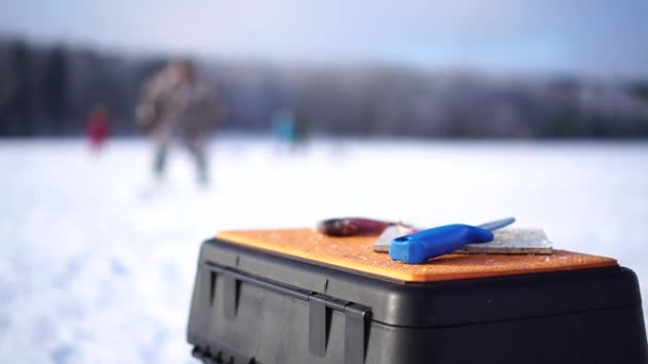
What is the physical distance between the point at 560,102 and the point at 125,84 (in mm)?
26568

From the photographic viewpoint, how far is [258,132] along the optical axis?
4284 centimetres

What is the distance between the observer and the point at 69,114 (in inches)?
1508

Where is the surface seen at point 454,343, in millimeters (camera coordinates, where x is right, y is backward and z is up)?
(255, -1425, -316)

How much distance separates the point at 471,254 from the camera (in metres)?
1.75

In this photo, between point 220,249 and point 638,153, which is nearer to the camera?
point 220,249

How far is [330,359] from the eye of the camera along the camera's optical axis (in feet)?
5.17

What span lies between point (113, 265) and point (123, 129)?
36123 millimetres

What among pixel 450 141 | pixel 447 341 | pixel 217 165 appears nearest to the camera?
pixel 447 341

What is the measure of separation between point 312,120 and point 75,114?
15.8 meters

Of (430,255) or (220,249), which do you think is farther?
(220,249)

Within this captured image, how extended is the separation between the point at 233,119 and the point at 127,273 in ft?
144

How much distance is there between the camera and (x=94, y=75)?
41.9 meters

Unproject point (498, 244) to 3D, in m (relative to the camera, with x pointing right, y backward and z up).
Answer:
(0.43, -1.79, -0.15)

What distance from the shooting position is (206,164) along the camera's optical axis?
348 inches

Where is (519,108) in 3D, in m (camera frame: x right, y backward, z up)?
(12.78, -47.59, 4.84)

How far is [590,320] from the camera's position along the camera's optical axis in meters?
1.61

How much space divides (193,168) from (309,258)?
10.8m

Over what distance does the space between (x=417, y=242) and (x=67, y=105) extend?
3975 cm

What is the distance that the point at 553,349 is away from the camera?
1.56 metres

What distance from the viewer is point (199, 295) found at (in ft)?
7.03

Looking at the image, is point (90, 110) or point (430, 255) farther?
point (90, 110)

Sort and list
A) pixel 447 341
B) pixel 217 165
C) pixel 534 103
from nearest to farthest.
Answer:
pixel 447 341 → pixel 217 165 → pixel 534 103
